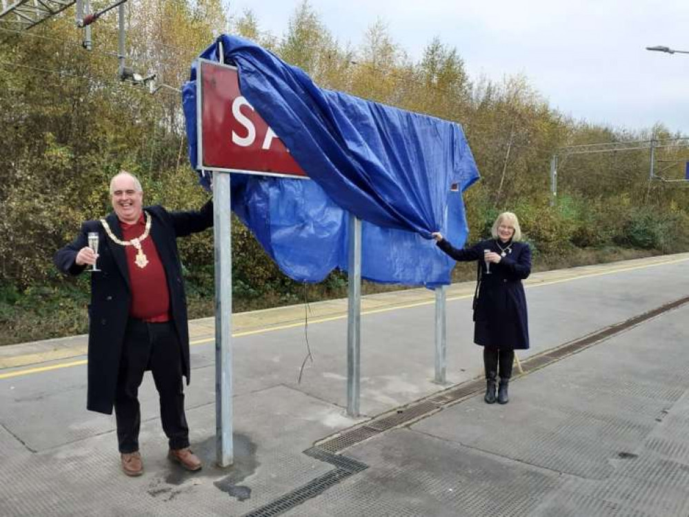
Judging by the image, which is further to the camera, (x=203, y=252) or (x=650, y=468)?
(x=203, y=252)

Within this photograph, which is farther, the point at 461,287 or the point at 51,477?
the point at 461,287

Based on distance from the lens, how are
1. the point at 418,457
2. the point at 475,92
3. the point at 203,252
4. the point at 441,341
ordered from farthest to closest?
the point at 475,92
the point at 203,252
the point at 441,341
the point at 418,457

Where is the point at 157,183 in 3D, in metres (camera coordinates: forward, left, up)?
(10.62, 3.62, 1.46)

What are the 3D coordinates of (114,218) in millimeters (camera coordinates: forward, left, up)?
(3178, 1331, 230)

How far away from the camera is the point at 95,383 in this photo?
3.12 m

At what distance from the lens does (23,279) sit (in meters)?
8.89

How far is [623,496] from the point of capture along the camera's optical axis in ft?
10.6

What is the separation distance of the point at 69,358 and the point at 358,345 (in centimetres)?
370

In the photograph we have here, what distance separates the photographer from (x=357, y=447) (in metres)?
3.86

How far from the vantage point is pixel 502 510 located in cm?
307

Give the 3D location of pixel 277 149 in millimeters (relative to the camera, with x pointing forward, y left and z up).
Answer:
(3629, 443, 719)

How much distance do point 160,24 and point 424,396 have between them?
12405mm

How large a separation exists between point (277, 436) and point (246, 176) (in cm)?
189

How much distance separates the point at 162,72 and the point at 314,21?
8783 mm

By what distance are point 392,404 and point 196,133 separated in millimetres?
2850

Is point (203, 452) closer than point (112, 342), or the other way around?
point (112, 342)

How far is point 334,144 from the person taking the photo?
148 inches

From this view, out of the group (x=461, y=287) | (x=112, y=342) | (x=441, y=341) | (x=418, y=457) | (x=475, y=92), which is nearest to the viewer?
(x=112, y=342)

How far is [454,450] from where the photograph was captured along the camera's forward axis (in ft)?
12.6

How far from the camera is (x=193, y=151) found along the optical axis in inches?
142

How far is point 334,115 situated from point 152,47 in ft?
38.1

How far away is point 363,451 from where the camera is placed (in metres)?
3.79
